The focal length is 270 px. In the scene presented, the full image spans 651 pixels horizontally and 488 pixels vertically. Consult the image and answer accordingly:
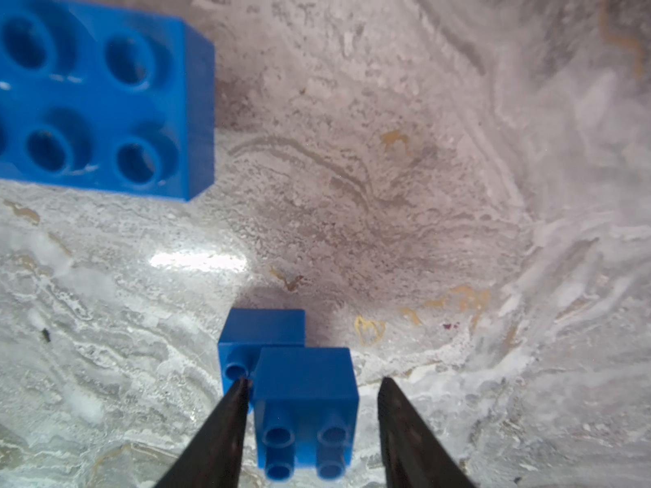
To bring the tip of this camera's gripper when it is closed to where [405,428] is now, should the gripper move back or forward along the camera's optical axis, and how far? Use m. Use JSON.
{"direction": "back", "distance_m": 0.020}

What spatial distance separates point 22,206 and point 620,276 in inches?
9.25

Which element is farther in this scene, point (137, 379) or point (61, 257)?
point (137, 379)

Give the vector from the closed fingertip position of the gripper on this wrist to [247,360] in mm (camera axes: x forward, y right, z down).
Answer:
(2, -23, -10)

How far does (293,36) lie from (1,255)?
0.430 ft

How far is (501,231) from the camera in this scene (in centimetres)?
11.0

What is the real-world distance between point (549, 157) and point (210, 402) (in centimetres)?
17.3

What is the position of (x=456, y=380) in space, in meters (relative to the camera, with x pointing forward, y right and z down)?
(0.139, 0.063, 0.062)

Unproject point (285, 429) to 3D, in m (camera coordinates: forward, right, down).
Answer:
(0.078, -0.012, 0.049)

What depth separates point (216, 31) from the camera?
0.254 ft

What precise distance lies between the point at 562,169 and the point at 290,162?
0.319ft

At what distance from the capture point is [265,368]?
8.5cm

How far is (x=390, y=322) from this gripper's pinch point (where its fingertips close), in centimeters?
4.6

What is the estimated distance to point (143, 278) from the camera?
10.5 cm

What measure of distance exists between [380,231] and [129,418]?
151 millimetres

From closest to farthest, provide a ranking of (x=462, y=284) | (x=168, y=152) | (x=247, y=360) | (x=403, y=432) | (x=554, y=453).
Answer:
1. (x=168, y=152)
2. (x=403, y=432)
3. (x=247, y=360)
4. (x=462, y=284)
5. (x=554, y=453)

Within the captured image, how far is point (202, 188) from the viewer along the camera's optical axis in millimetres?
65

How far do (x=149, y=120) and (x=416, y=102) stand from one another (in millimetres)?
77

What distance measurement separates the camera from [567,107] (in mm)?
95

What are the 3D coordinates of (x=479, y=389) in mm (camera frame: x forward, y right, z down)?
(143, 76, 67)

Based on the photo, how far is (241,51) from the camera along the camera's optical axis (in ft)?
0.26

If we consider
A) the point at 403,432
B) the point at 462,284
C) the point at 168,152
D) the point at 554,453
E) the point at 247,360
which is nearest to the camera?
the point at 168,152

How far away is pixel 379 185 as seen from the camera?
0.10 meters

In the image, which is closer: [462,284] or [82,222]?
[82,222]

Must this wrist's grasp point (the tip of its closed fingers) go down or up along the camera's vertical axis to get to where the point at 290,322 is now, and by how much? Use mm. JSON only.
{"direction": "up", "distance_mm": 20}

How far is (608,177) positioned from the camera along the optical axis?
0.11 meters
